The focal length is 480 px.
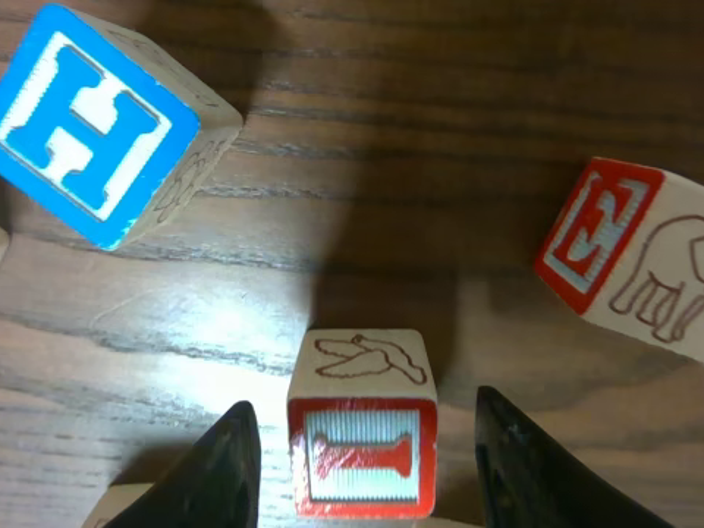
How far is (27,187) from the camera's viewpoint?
82mm

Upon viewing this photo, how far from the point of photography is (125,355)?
12.5 cm

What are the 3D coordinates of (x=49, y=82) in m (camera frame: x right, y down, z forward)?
(-0.050, -0.030, 0.077)

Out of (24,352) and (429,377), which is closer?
(429,377)

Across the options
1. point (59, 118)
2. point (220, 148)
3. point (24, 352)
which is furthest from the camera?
point (24, 352)

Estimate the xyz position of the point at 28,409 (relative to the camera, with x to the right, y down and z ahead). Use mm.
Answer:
(-89, 40, 130)

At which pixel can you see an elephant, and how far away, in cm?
[665,264], 8.2 cm

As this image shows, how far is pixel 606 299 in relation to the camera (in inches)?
3.33

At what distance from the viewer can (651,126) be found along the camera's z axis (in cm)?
10.5

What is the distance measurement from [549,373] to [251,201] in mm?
87

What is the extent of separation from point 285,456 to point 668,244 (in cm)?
10.6

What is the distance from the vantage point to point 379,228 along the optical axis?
4.46 inches

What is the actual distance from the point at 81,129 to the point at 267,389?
0.253 ft

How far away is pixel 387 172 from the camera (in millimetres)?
110

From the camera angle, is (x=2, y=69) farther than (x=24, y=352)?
No

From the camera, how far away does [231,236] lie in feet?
0.377

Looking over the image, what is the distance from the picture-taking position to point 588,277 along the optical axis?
0.291ft

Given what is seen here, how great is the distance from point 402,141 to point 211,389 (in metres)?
0.081
